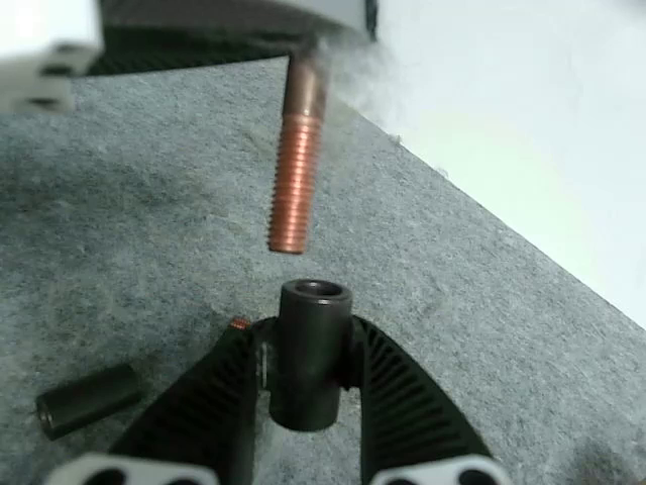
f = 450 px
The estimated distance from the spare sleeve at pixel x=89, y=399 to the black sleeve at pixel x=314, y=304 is 5 inches.
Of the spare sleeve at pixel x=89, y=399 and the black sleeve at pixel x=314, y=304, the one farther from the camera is the spare sleeve.
